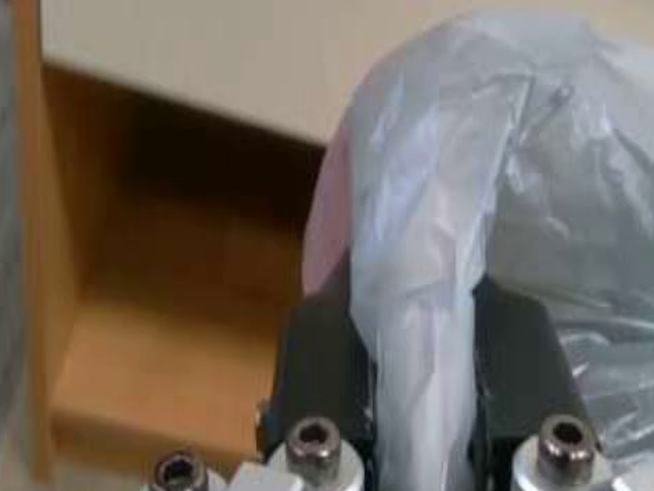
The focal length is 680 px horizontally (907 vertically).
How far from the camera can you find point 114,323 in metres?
0.510

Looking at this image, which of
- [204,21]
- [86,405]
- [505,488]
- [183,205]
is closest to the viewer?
[505,488]

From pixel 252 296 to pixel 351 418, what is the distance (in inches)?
18.49

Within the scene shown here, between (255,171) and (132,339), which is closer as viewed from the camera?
(132,339)

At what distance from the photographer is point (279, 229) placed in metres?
0.620

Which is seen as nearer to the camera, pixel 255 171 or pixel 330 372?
pixel 330 372

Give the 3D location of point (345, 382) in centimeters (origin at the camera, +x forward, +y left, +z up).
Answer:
(10.5, -0.3, -1.6)

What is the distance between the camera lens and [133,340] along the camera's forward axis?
0.507 metres

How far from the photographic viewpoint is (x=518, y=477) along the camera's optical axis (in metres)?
0.086

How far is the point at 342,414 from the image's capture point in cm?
9.9

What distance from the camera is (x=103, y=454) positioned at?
1.613 feet

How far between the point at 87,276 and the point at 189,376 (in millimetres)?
98

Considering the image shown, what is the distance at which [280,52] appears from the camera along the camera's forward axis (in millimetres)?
321

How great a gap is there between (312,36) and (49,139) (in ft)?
0.493

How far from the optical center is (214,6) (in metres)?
0.311

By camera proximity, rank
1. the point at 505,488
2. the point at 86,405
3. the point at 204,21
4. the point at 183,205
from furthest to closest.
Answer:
1. the point at 183,205
2. the point at 86,405
3. the point at 204,21
4. the point at 505,488

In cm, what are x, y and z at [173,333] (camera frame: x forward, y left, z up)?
(52.0, 11.7, -5.1)

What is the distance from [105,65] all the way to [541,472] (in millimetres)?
289

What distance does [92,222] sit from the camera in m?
0.496

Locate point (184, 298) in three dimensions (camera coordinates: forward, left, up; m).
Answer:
(0.543, 0.113, -0.032)

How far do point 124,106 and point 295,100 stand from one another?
0.876 feet

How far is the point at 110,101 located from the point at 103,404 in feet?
0.535
